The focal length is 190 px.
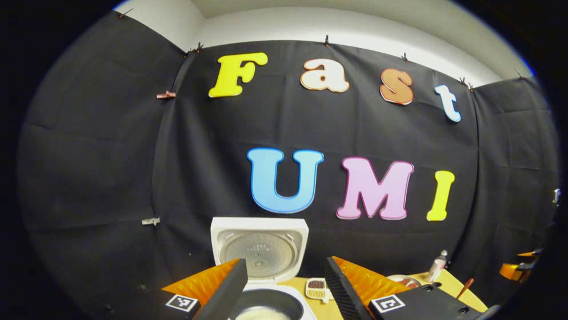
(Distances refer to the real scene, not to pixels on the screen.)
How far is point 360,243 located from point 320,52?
3.651ft

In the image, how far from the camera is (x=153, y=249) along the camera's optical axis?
65.0cm

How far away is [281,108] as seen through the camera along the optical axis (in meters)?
0.80

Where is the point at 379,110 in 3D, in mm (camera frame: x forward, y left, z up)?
(742, -441, 270)

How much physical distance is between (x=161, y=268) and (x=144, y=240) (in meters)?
0.22

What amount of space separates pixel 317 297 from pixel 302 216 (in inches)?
15.71

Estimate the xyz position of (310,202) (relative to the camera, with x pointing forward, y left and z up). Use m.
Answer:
(0.741, -0.109, -0.200)

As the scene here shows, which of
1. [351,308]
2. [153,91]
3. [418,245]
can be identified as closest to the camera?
[351,308]

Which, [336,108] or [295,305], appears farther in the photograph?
[336,108]

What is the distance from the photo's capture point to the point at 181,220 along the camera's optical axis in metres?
0.76

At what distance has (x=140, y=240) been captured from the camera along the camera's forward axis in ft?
1.94

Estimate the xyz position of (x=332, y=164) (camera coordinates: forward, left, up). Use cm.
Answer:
(75.2, -20.4, -2.0)

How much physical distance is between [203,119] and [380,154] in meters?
0.85

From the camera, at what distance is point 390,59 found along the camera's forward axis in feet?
2.49

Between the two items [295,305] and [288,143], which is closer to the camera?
[295,305]

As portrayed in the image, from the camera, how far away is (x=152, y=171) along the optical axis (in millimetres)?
750

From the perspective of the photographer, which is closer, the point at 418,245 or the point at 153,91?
the point at 418,245

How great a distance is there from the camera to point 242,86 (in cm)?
83.4

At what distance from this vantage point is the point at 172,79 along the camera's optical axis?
0.83 meters

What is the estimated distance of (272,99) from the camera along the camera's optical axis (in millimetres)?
812

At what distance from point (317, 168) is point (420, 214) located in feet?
1.81

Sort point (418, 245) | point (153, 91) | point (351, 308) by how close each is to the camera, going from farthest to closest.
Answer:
point (153, 91) → point (418, 245) → point (351, 308)

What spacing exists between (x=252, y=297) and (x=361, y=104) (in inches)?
37.32
